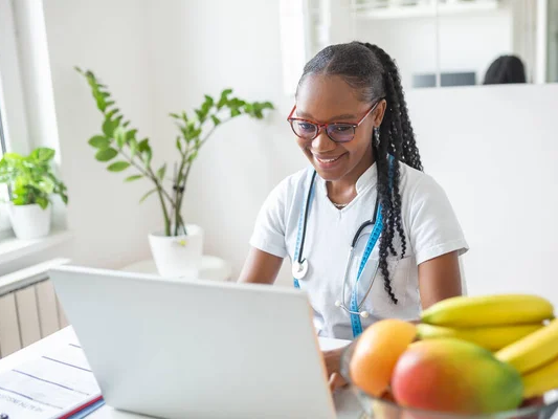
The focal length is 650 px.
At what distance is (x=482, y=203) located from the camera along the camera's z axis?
261 cm

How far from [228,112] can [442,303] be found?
89.5 inches

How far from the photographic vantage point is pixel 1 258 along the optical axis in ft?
7.58

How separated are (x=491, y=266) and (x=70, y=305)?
2.03 meters

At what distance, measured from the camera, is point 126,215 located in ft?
9.69

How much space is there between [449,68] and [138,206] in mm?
1513

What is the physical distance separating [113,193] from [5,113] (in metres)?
0.58

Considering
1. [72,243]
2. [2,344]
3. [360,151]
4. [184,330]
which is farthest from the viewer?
[72,243]

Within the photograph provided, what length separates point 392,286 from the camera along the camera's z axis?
151 centimetres

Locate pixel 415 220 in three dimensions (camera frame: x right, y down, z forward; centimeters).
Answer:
(31, 3, 148)

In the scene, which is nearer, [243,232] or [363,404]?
[363,404]

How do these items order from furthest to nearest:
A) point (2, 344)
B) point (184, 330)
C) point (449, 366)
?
point (2, 344) > point (184, 330) > point (449, 366)

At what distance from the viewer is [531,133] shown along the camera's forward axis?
2.48 metres

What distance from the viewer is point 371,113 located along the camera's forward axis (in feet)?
4.95

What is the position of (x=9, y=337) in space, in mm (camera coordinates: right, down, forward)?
(-931, 444, 2238)

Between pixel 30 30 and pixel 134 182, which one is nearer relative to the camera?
pixel 30 30

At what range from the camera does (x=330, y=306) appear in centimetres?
154

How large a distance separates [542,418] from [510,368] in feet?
0.23

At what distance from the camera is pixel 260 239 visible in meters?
1.66

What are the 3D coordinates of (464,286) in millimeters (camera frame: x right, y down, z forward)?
(444, 184, 1552)

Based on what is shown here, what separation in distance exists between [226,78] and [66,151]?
80 centimetres

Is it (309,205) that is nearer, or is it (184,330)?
(184,330)

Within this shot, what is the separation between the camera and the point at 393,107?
162cm
